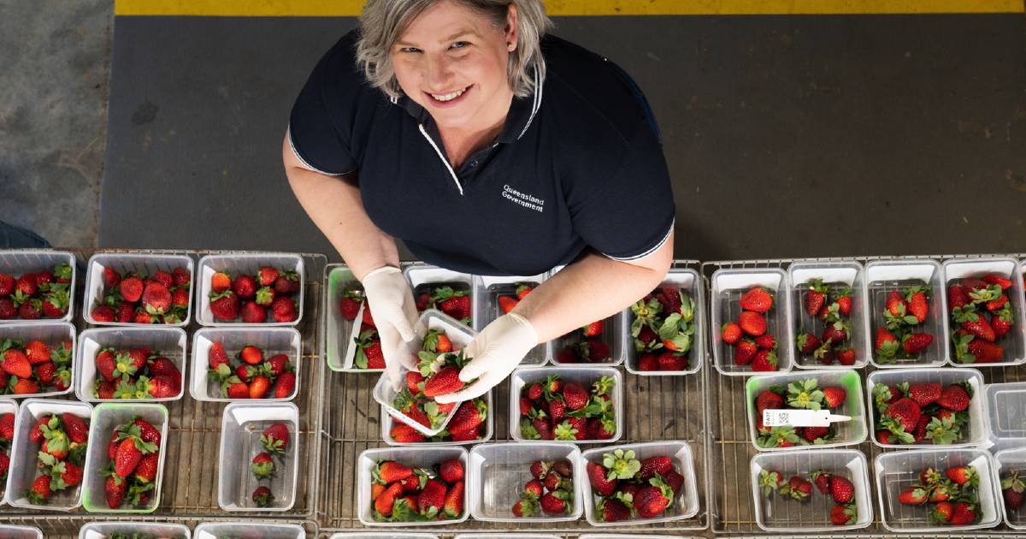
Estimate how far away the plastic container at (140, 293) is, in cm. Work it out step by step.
Endpoints: (85, 285), (194, 285)
Real size: about 37.0 cm
Apparent size = 194 - 85 = 109 px
Focal length: about 820 px
Depth = focal length * real size / apparent size = 820 * 37.0 / 109 = 278.3 cm
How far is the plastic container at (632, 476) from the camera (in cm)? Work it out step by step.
Endpoints: (583, 483), (697, 483)
Real size: about 34.9 cm
Apparent size = 697 - 583 = 114 px
Depth = focal length * real size / apparent size = 820 * 34.9 / 114 = 251.0 cm
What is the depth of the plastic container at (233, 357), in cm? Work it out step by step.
Endpoints: (190, 364), (301, 364)
Real size: about 36.1 cm
Apparent size = 301 - 190 = 111 px
Depth = focal length * real size / apparent size = 820 * 36.1 / 111 = 266.7 cm
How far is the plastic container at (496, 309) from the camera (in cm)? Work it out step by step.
Endpoints: (522, 276), (522, 366)
Real size: about 29.6 cm
Apparent size = 366 - 276 = 90 px
Depth = focal length * real size / apparent size = 820 * 29.6 / 90 = 269.7 cm
